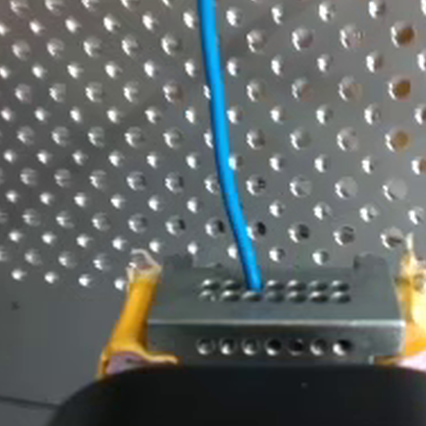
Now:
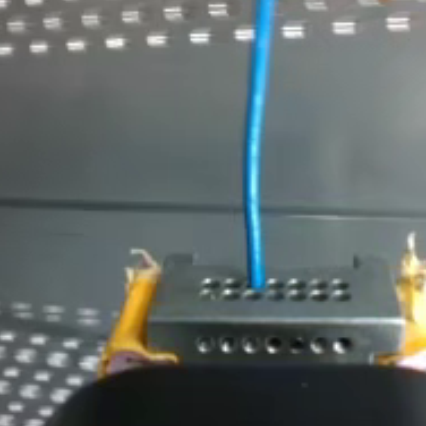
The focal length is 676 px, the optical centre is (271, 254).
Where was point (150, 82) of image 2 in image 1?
hidden
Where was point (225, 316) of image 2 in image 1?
moved
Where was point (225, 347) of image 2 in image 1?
moved
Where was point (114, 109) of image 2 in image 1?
hidden
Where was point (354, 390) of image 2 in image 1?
on the gripper
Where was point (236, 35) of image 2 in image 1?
hidden
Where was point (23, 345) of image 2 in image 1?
out of view
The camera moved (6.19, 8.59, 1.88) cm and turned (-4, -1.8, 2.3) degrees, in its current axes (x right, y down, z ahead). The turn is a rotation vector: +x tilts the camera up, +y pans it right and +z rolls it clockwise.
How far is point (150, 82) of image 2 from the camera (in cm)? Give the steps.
Same point in image 1: hidden, so can't triangulate
Estimated depth ≈ 28.7 cm
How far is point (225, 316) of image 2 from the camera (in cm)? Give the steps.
Same point in image 1: it moved, so can't triangulate
Estimated depth ≈ 11.3 cm
